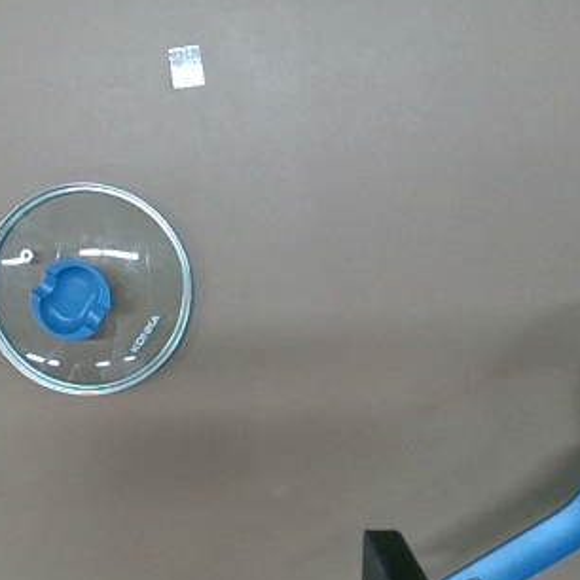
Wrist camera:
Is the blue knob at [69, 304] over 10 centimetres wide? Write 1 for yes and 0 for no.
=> 0
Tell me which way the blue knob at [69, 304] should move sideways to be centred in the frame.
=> right
